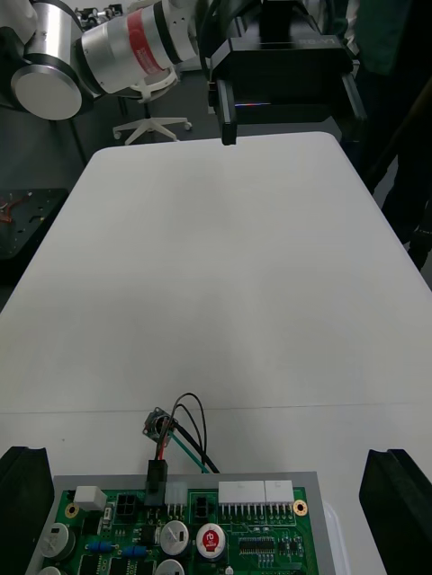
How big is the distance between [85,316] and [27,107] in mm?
310

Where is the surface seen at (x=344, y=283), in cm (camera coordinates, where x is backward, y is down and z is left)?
(-59.0, -0.8, -22.2)

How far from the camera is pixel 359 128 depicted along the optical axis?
276mm

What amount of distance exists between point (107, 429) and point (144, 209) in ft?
1.71

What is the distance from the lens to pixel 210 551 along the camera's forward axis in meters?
0.21

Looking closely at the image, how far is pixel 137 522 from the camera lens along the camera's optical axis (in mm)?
235

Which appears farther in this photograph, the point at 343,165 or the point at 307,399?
the point at 343,165

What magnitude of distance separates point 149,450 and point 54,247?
49.6 cm

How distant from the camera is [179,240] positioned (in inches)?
28.20

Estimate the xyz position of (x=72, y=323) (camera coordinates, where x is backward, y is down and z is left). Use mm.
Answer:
(-571, 57, 224)

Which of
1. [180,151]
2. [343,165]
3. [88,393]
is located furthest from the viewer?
[180,151]

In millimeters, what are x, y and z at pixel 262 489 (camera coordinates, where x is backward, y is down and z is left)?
(-235, 135, -34)

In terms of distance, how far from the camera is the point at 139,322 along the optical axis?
56.2cm

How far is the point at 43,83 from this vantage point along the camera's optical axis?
39.4 centimetres

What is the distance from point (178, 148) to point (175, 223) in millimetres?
404

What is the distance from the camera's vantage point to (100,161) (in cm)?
103.9

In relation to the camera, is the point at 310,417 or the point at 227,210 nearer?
the point at 310,417

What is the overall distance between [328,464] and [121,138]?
3.49m

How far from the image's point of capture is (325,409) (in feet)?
1.42

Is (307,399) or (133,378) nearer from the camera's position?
(307,399)

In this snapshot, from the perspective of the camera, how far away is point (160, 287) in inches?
24.38

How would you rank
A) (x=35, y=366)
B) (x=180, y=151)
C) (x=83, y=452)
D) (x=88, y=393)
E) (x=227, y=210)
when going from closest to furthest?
(x=83, y=452) → (x=88, y=393) → (x=35, y=366) → (x=227, y=210) → (x=180, y=151)

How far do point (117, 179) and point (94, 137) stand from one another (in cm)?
280.7
